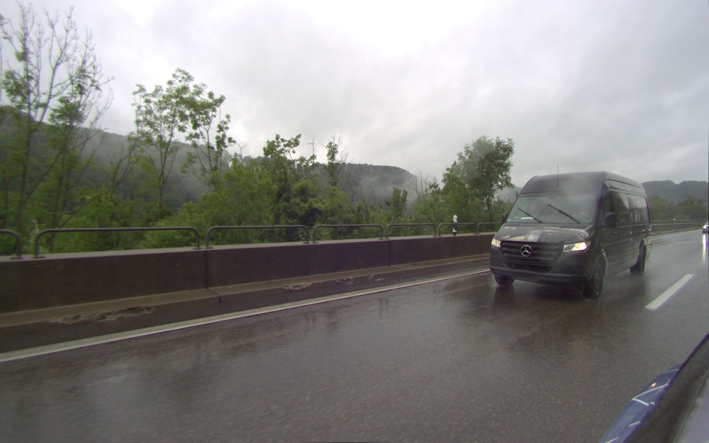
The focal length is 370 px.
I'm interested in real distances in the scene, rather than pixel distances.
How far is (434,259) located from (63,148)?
1522 centimetres

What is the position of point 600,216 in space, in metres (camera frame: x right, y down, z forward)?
(4.97, -0.02, 7.26)

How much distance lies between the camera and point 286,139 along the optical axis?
22992 millimetres

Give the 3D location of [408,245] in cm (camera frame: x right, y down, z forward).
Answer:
(171, 79, 1061)

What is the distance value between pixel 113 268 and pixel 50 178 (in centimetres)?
1274

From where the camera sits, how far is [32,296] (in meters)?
5.21

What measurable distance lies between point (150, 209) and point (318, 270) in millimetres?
11444

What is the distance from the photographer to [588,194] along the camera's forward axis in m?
8.62

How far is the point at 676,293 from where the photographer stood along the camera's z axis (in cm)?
744

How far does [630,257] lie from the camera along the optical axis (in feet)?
27.4

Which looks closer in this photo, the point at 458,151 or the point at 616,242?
the point at 616,242

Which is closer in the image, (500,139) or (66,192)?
(66,192)

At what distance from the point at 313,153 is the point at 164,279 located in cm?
1704

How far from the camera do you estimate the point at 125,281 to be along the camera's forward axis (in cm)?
594

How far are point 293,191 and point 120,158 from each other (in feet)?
23.1

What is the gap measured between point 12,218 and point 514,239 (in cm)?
1588

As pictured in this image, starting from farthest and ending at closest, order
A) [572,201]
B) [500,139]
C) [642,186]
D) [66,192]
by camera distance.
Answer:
[500,139]
[66,192]
[642,186]
[572,201]

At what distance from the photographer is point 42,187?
15.1 m

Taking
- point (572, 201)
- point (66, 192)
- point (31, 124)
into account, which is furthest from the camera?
point (66, 192)

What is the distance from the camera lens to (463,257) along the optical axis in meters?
12.3

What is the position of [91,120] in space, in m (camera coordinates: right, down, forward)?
(-10.92, -3.92, 15.49)

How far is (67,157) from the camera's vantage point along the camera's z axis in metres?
14.7

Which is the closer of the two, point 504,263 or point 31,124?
point 504,263
